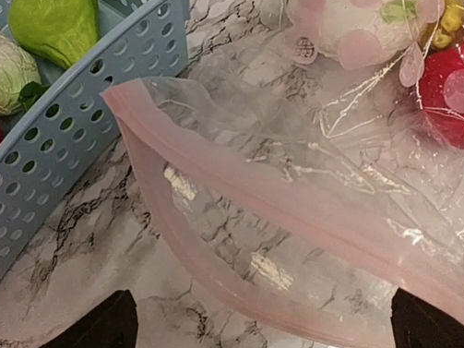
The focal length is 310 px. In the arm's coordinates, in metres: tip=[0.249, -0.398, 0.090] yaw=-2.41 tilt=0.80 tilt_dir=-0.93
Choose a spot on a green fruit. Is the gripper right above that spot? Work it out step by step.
Green fruit: pixel (53, 10)
Going straight down, the gripper lands at: (252, 292)
Gap right in the image ≈ -0.136 m
Gap up in the image ≈ 0.163 m
Image right, in the arm's axes = (cos(yaw), sin(yaw)) = (cos(-2.41), sin(-2.41)) = (-0.744, -0.668)
Image up, in the arm's axes = (-sin(yaw), cos(yaw)) = (0.668, -0.744)
Move = gap right × image right + gap up × image up = -0.136 × (-0.744, -0.668) + 0.163 × (0.668, -0.744) = (0.210, -0.030) m
New position = tip + move = (0.249, -0.398) + (0.210, -0.030) = (0.459, -0.428) m
Distance to move = √(0.210² + (-0.030)²) = 0.212 m
Lined up (within 0.02 m)? 0.212 ≥ 0.02, so no
